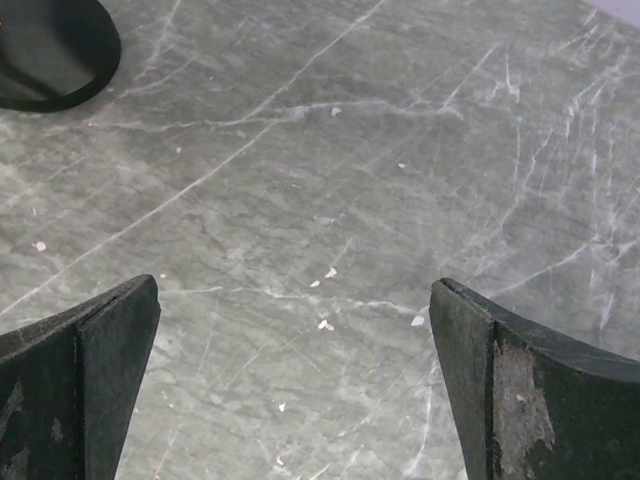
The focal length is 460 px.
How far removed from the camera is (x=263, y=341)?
34.8 cm

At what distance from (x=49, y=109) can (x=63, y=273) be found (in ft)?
0.470

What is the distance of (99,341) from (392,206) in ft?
1.018

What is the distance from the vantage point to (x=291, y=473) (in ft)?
1.066

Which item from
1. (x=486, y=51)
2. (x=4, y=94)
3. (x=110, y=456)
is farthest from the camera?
(x=486, y=51)

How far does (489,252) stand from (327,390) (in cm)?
17.5

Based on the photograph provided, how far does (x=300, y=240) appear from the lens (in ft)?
1.223

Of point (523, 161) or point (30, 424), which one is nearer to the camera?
point (30, 424)

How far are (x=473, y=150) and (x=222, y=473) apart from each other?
332 mm

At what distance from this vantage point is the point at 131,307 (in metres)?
0.124

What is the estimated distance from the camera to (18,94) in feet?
1.203

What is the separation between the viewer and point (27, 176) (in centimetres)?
36.4

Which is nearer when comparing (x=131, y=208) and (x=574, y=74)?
(x=131, y=208)

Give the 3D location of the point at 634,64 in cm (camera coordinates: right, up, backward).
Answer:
(31.6, 17.6, -45.8)

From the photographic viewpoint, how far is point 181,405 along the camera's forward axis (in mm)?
330

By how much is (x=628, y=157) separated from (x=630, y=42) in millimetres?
133

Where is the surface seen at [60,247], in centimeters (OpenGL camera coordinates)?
(-20.2, -0.5, -35.2)

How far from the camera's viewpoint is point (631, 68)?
0.456m

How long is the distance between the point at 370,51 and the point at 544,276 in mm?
254

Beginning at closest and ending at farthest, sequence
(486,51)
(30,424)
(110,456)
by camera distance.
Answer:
(30,424) < (110,456) < (486,51)

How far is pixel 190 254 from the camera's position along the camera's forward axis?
360mm

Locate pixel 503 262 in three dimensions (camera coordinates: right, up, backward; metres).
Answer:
(0.153, -0.018, -0.385)

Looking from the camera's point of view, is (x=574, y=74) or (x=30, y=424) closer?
(x=30, y=424)
